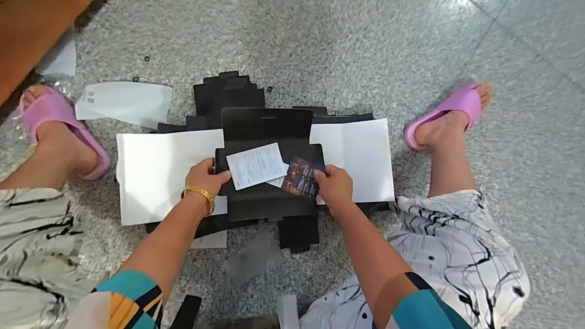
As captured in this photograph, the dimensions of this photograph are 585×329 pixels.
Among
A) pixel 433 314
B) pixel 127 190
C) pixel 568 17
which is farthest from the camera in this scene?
pixel 568 17

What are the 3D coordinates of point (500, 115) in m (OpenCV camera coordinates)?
(0.577, -0.136, 0.720)

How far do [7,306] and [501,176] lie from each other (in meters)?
1.00

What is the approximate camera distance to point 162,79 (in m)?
0.62

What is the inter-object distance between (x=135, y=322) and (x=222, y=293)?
401mm

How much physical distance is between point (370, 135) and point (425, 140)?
0.523 ft

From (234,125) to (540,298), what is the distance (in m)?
0.93

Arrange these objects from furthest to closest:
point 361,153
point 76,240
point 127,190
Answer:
point 361,153
point 127,190
point 76,240

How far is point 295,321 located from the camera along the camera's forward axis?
0.43m

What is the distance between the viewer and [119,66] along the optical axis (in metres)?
0.62

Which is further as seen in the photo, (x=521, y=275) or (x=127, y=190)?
(x=127, y=190)

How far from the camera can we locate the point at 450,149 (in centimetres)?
58.0

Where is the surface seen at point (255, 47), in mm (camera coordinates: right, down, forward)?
(-92, -295, 651)

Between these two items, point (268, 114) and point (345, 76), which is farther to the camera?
point (345, 76)

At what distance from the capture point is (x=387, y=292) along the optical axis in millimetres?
301

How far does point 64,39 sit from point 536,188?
127.5cm

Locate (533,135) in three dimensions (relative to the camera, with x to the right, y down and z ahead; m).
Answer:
(0.683, -0.083, 0.736)

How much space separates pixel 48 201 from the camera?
0.42 metres

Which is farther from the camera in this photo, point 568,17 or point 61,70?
point 568,17

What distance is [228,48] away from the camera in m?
0.64

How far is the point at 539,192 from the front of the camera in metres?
0.73

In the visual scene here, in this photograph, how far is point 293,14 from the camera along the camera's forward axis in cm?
66.9

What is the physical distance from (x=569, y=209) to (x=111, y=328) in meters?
1.09
